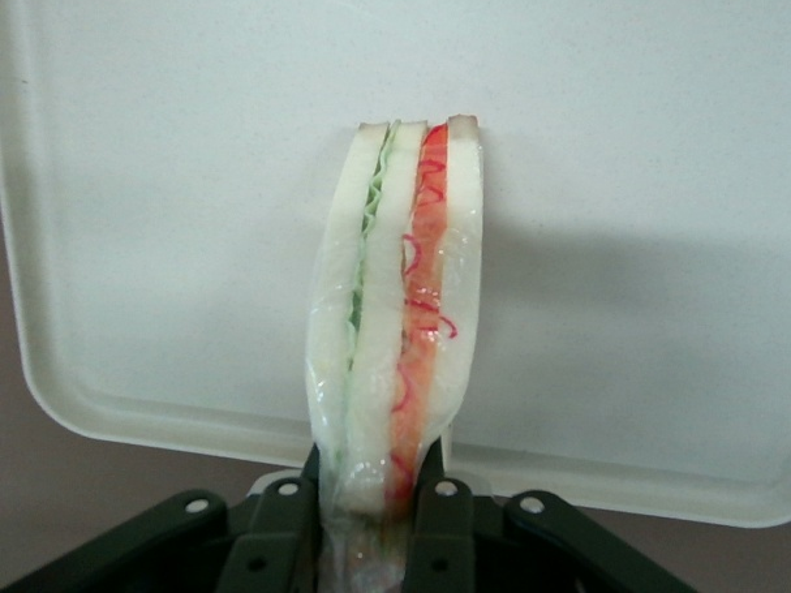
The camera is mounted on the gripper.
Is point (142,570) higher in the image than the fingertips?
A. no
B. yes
A

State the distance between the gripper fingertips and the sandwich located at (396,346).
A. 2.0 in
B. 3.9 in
A

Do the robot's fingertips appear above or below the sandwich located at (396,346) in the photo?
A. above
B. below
B

